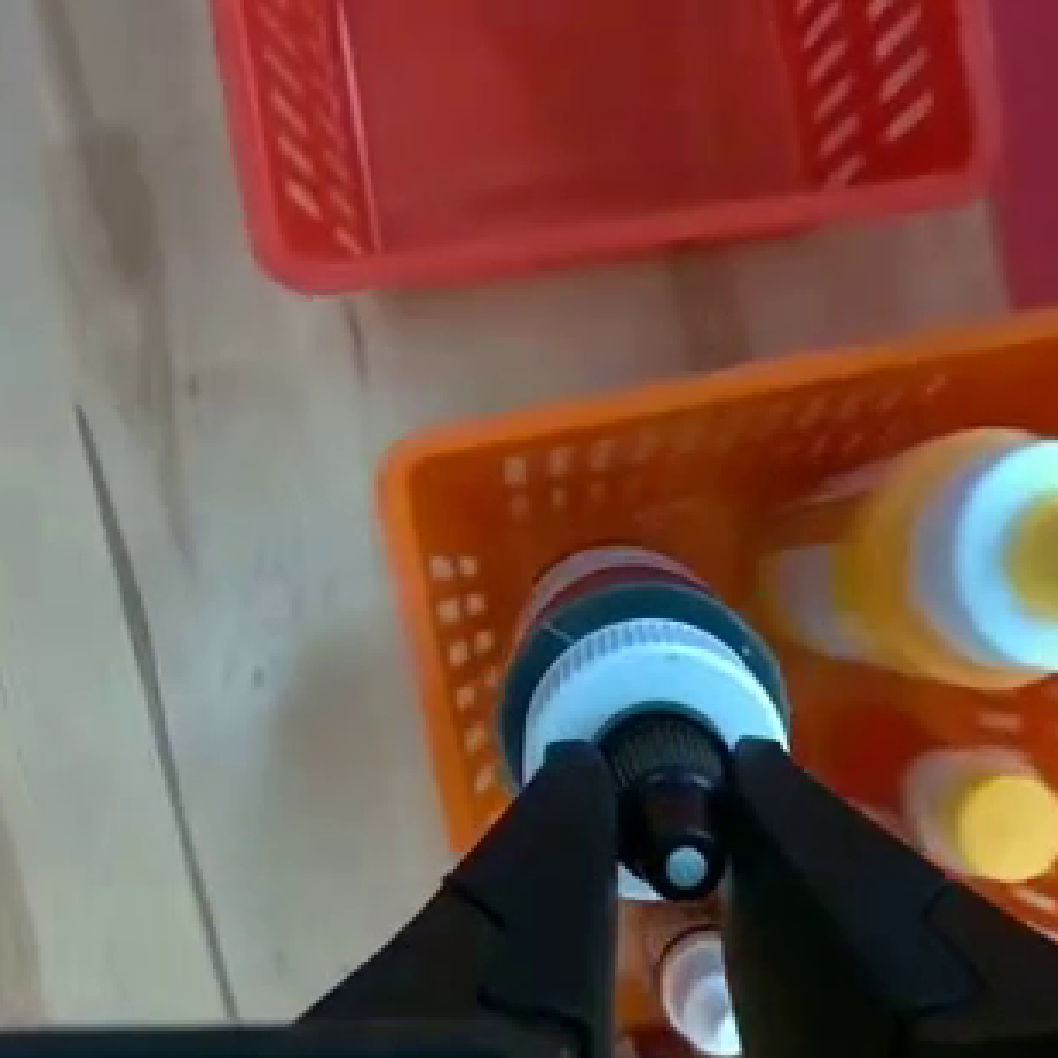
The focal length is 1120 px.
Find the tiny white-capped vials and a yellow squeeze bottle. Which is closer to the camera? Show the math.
Tiny white-capped vials: pixel (695, 997), depth ≈ 18.6 cm
Yellow squeeze bottle: pixel (997, 561), depth ≈ 12.6 cm
Compare the depths: 12.6 < 18.6
Answer: yellow squeeze bottle
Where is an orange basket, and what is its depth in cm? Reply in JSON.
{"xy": [451, 516], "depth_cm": 18.2}
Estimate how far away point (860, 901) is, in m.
0.073
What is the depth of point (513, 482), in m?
0.185
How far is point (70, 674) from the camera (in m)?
0.218
